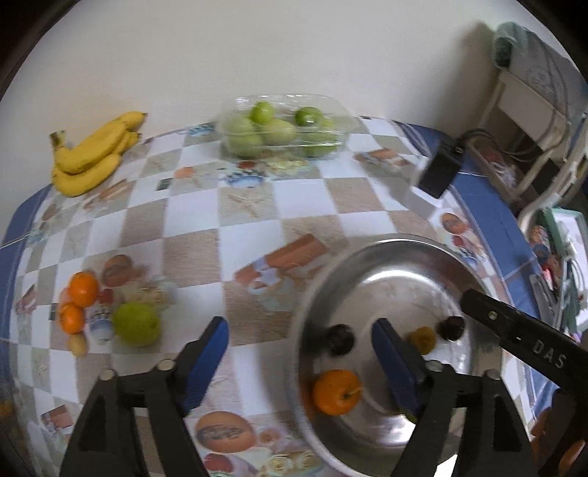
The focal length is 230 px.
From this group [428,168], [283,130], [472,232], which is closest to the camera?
[428,168]

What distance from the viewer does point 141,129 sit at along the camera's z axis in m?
0.301

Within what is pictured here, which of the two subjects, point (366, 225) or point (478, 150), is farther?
point (478, 150)

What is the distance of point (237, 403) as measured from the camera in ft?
0.504

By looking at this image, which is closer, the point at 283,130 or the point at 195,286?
the point at 195,286

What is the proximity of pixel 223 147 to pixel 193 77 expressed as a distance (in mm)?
159

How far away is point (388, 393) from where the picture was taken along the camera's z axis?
0.165m

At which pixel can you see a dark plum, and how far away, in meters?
(341,339), 0.168 meters

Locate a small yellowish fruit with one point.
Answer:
[78, 345]

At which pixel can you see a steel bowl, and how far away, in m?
(401, 257), 0.214 m

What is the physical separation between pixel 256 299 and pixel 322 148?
21.6 centimetres

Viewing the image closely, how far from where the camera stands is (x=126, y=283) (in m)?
0.191

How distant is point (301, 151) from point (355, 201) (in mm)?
102

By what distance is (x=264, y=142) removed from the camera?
0.265 meters

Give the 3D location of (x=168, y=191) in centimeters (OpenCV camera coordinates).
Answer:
(-17.0, -8.8, 25.1)

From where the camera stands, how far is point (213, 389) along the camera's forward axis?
0.157m

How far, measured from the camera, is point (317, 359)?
0.569ft

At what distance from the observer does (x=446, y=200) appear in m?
0.295

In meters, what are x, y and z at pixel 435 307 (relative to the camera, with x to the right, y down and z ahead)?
(0.148, 0.053, 0.207)

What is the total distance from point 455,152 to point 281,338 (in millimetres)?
274

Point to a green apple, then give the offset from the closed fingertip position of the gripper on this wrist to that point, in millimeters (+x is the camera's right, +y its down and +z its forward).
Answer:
(136, 323), offset (-133, 19, 15)
